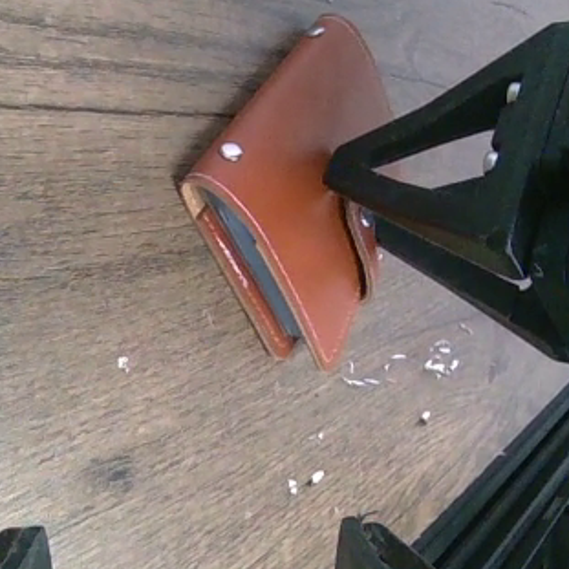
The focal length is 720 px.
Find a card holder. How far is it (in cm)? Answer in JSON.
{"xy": [295, 249], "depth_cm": 21.8}
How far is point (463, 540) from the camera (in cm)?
34.9
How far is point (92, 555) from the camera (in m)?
0.172
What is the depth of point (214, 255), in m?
0.213
